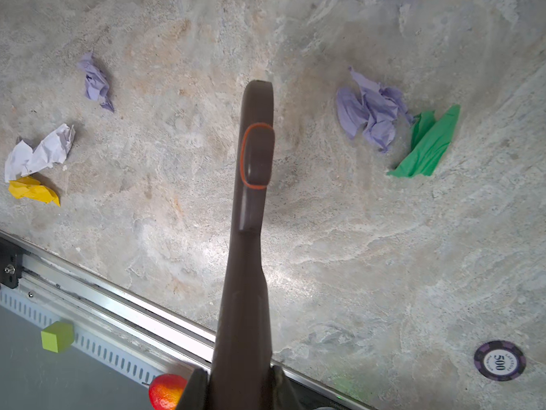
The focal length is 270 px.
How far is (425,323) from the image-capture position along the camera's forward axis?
12.05 inches

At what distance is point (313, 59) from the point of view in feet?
0.956

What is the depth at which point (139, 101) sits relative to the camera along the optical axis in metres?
0.322

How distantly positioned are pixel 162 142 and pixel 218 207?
4.06 inches

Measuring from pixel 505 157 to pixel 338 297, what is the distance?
190 mm

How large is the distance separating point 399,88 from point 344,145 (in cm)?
6.1

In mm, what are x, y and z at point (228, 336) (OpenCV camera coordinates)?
(-15, 42, 88)

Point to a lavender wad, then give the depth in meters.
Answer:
[370, 112], 0.279 meters

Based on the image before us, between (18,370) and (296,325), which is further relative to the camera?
(18,370)

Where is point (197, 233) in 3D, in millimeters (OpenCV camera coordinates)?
(-97, 35, 331)

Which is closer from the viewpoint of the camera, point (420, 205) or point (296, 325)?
point (420, 205)

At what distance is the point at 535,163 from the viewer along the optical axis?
27.8 cm

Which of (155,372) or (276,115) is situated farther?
(155,372)

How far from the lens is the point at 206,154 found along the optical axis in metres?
0.318

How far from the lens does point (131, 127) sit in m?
0.327

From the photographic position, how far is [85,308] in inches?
14.57

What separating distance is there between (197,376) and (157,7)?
1.173 ft

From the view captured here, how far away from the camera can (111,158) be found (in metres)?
0.336

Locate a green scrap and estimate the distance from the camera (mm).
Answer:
(428, 143), 265 mm
